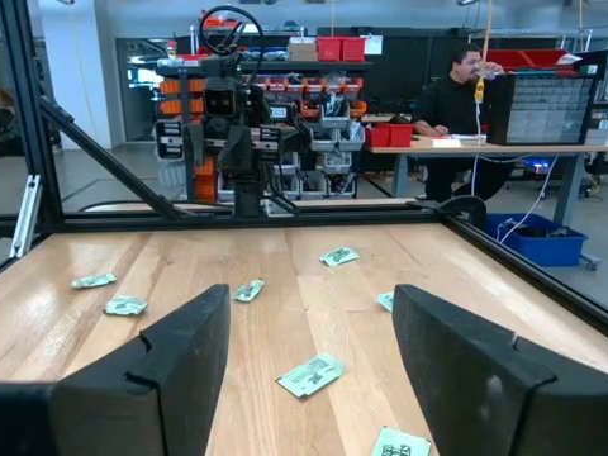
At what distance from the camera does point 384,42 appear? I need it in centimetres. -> 343.1 centimetres.
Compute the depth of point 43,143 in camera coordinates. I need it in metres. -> 0.655 metres.
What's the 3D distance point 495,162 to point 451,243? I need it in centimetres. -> 207.1 centimetres.
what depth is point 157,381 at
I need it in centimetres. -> 5.7 centimetres.
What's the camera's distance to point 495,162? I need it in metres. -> 2.527 metres.
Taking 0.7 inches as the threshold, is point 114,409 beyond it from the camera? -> Yep.
